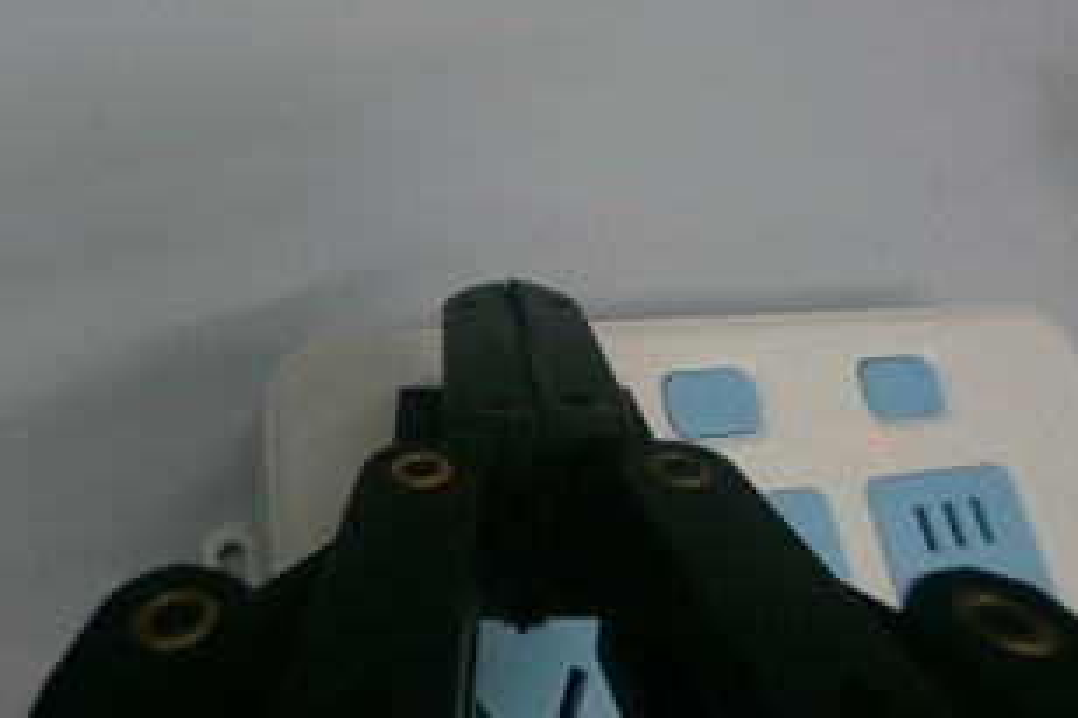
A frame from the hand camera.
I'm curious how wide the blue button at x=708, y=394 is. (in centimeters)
1.1 cm
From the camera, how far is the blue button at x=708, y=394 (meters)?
0.130 m
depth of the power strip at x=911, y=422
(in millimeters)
138 mm
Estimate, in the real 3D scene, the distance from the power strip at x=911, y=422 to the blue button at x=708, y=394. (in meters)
0.042 m
